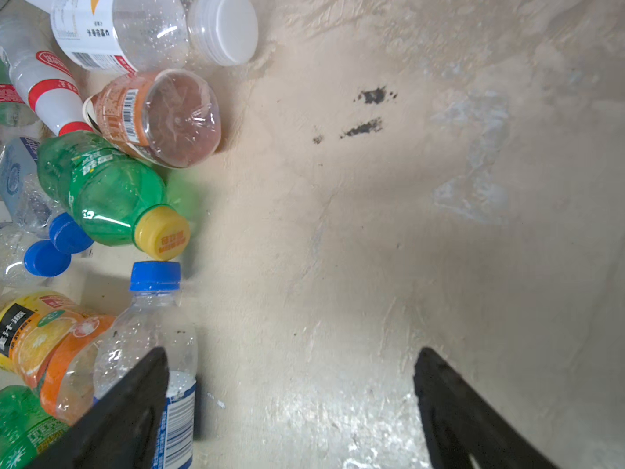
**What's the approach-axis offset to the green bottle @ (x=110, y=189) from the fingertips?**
11.7 cm.

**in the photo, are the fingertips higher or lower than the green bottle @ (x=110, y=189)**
Lower.

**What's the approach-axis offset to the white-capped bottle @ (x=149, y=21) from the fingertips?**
17.2 cm.

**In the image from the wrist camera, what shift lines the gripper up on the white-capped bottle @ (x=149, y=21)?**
10.1 cm to the left; 10.1 cm up.

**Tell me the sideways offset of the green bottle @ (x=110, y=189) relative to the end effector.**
12.2 cm to the left.

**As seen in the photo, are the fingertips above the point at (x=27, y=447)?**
Yes.

